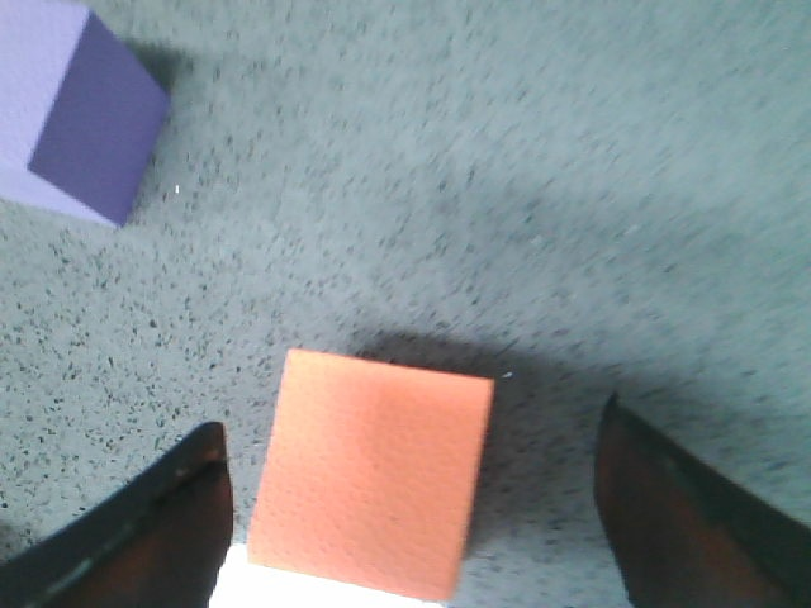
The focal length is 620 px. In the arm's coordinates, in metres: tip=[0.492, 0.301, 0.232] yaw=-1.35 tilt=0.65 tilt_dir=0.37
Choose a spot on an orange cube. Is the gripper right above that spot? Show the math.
Orange cube: at (364, 500)
Going straight down, the gripper lands at: (440, 463)
Gap right in the image ≈ -0.020 m
Gap up in the image ≈ -0.009 m
Image right, in the arm's axes = (cos(yaw), sin(yaw)) = (cos(-1.35), sin(-1.35)) = (0.219, -0.976)
Image up, in the arm's axes = (-sin(yaw), cos(yaw)) = (0.976, 0.219)
Move = gap right * image right + gap up * image up = -0.020 * (0.219, -0.976) + (-0.009) * (0.976, 0.219) = (-0.013, 0.018) m
Goal = tip + move = (0.492, 0.301) + (-0.013, 0.018) = (0.479, 0.319) m
Length of the move = sqrt((-0.013)^2 + 0.018^2) = 0.022 m
Lined up (within 0.02 m)? 0.022 >= 0.02, so no
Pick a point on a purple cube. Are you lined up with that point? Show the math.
Purple cube: at (83, 108)
Going straight down, the gripper lands at: (440, 463)
Gap right in the image ≈ -0.119 m
Gap up in the image ≈ 0.122 m
Image right, in the arm's axes = (cos(yaw), sin(yaw)) = (cos(-1.35), sin(-1.35)) = (0.219, -0.976)
Image up, in the arm's axes = (-sin(yaw), cos(yaw)) = (0.976, 0.219)
Move = gap right * image right + gap up * image up = -0.119 * (0.219, -0.976) + 0.122 * (0.976, 0.219) = (0.093, 0.143) m
Goal = tip + move = (0.492, 0.301) + (0.093, 0.143) = (0.585, 0.444) m
Length of the move = sqrt(0.093^2 + 0.143^2) = 0.171 m
Lined up (within 0.02 m)? 0.171 >= 0.02, so no
